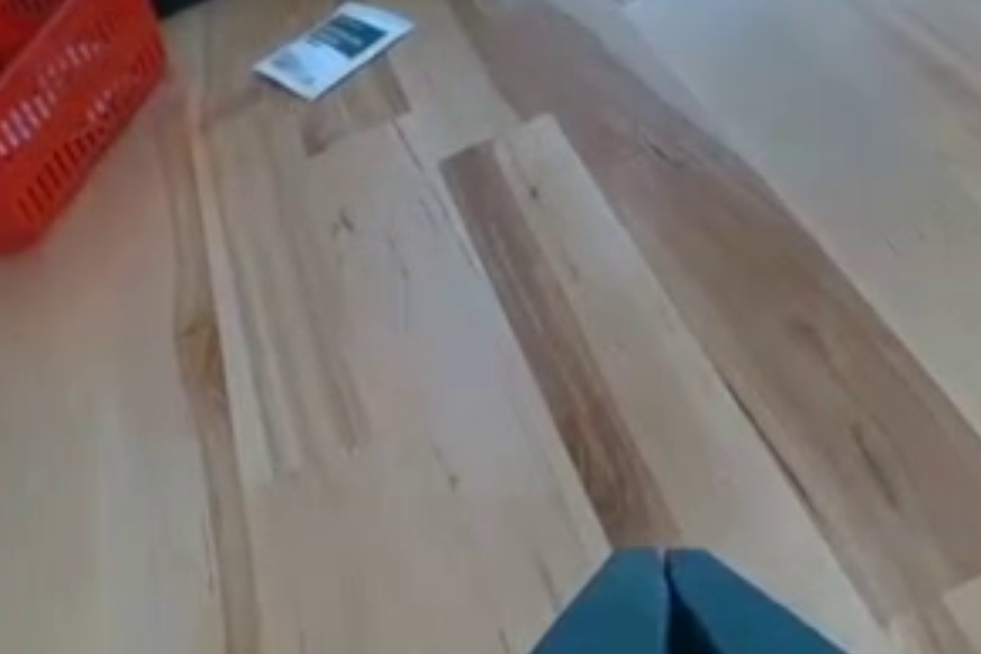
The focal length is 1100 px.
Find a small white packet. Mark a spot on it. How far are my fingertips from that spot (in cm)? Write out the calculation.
Where the fingertips would meet: pixel (677, 591), depth ≈ 10.9 cm
Small white packet: pixel (359, 28), depth ≈ 47.0 cm
Ahead = object depth − fingertip depth = 47.0 − 10.9 = 36.1 cm
Right of the fingertips ≈ -10.2 cm
Down from the fingertips ≈ -18.1 cm
Distance = √(ahead² + right² + down²) = √(36.1² + (-10.2)² + (-18.1)²) = 41.7 cm
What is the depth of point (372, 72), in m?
0.444
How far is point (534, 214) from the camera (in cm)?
35.4
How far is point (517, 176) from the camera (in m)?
0.369
